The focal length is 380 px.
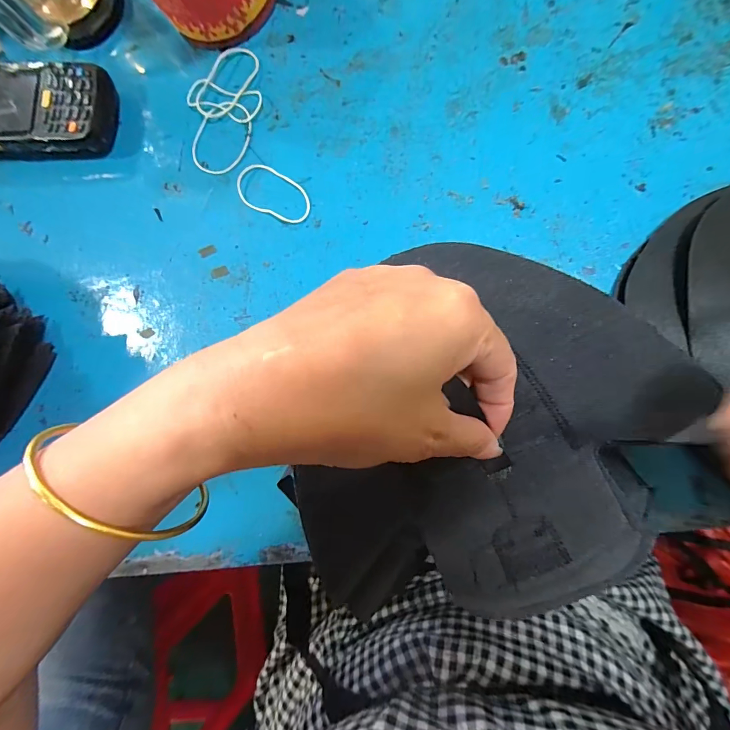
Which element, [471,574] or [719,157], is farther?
[719,157]

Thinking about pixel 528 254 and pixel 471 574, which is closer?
pixel 471 574

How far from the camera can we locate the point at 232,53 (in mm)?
313

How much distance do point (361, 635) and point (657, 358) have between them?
0.301m

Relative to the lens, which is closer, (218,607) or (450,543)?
(450,543)

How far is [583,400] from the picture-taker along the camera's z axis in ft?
0.570

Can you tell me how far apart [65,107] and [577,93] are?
39.8 cm

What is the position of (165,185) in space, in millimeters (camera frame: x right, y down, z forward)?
(-167, -151, 317)

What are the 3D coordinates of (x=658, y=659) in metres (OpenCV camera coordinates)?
(0.231, 0.232, 0.298)

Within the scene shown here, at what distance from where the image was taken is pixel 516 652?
0.813ft

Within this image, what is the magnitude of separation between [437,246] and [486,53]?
19.5 cm

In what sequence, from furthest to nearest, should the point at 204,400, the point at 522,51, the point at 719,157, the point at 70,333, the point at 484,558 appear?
the point at 70,333, the point at 522,51, the point at 719,157, the point at 484,558, the point at 204,400

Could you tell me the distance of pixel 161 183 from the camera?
317 mm

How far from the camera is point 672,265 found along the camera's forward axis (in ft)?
0.792

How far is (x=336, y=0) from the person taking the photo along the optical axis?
0.308 meters

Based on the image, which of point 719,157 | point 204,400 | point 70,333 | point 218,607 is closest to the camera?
point 204,400

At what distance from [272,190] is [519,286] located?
0.694ft

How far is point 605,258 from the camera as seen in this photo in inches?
10.23

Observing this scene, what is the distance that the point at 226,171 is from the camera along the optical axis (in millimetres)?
308

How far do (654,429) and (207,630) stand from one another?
137.4 cm

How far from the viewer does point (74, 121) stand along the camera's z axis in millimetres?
306

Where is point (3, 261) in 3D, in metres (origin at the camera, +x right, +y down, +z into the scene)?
(-0.322, -0.092, 0.336)

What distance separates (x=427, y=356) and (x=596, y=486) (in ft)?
0.369
